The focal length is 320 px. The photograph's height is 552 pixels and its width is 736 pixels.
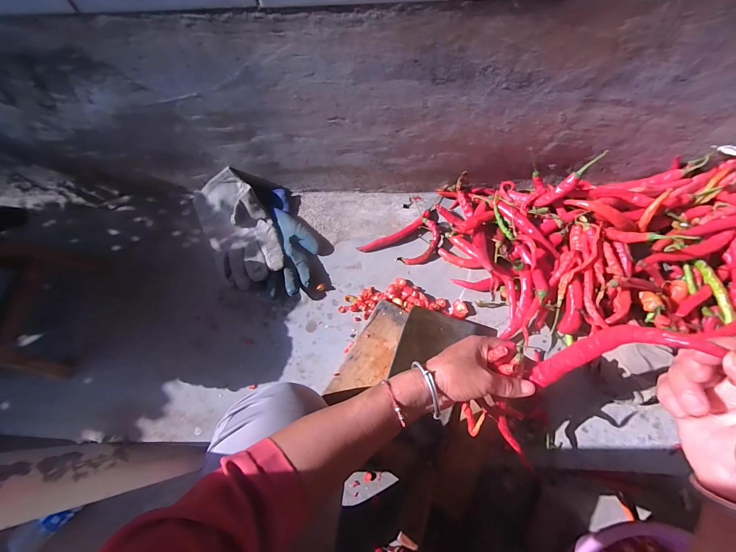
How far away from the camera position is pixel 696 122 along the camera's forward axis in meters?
0.456

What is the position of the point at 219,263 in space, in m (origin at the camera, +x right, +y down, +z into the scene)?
(-0.275, -0.023, 0.591)

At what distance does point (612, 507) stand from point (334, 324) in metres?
0.662

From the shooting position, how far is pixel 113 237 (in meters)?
0.651

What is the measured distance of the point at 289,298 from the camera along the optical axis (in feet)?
1.840

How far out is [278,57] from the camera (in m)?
0.400

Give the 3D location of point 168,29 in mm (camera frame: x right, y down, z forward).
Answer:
(-240, -298, 384)

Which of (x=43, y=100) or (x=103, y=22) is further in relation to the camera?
(x=43, y=100)

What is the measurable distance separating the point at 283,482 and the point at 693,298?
24.77 inches

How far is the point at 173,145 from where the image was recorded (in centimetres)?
56.3

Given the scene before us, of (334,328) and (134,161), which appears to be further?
(134,161)

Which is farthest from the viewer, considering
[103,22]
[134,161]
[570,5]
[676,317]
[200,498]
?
[134,161]

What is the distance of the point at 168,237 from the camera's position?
25.15 inches

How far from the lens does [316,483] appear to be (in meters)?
0.286

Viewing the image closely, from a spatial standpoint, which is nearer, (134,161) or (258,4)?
(258,4)

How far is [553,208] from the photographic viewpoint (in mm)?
543

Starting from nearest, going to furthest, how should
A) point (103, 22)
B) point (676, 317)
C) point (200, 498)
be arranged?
1. point (200, 498)
2. point (103, 22)
3. point (676, 317)

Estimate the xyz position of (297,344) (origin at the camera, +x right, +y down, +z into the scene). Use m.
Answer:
(-0.117, 0.115, 0.531)

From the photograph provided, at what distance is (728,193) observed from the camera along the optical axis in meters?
0.487

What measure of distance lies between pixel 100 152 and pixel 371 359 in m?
0.644

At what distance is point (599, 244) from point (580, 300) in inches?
3.80

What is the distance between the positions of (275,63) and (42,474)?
1.865 feet

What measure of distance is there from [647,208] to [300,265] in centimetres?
56.2
